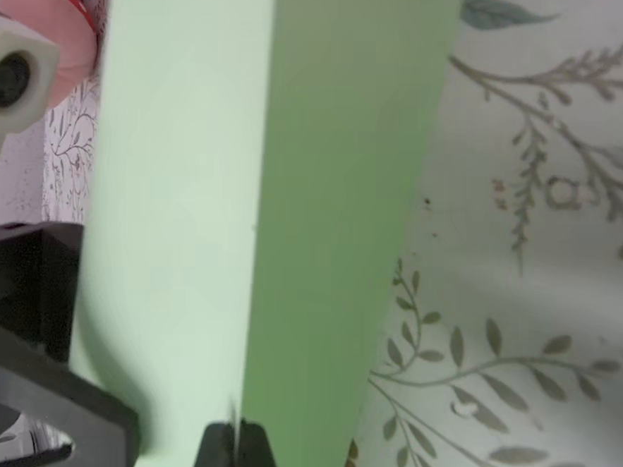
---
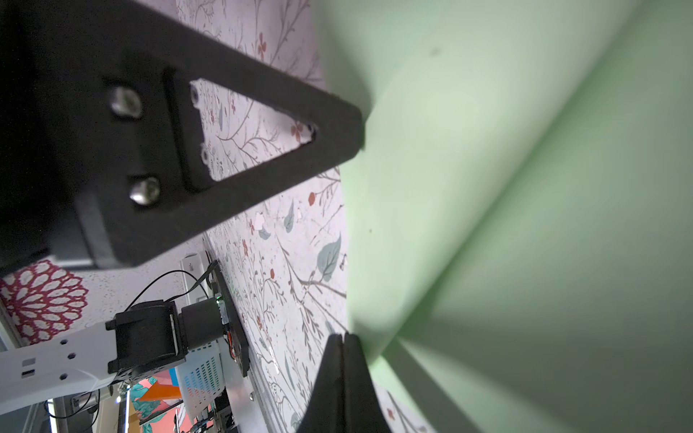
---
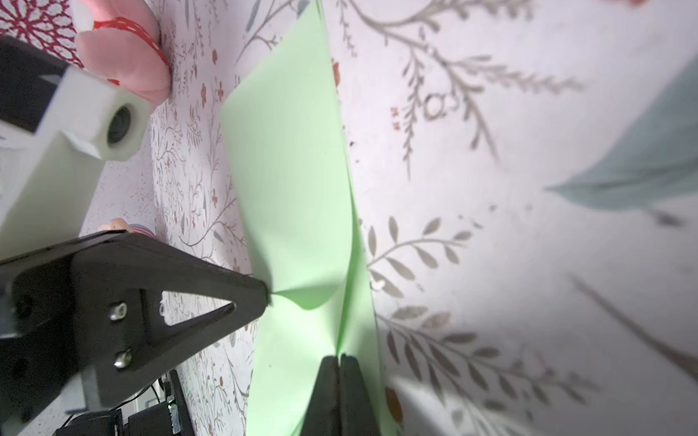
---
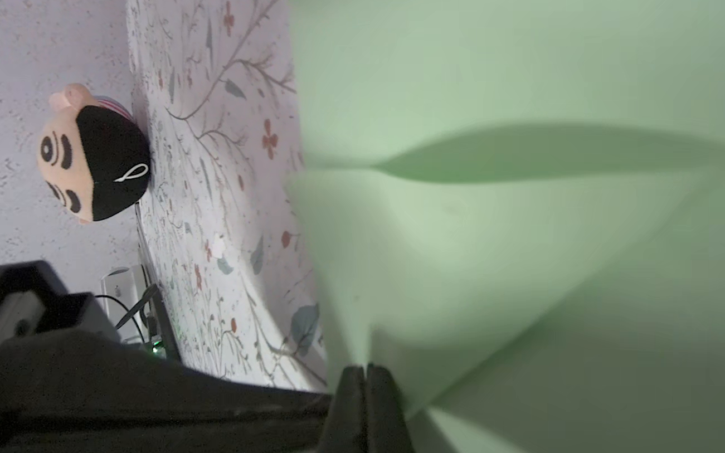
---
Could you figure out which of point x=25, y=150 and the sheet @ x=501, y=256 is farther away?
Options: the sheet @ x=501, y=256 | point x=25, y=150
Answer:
point x=25, y=150
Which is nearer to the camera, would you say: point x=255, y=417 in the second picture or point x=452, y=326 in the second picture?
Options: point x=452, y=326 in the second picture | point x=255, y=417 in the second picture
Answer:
point x=452, y=326 in the second picture
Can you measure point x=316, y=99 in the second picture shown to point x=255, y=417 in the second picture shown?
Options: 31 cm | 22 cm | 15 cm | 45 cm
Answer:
45 cm
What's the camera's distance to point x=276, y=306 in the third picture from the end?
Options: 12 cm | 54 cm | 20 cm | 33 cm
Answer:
20 cm
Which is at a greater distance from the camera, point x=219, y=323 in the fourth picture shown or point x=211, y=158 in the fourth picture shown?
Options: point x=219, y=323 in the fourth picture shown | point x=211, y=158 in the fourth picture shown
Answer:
point x=219, y=323 in the fourth picture shown
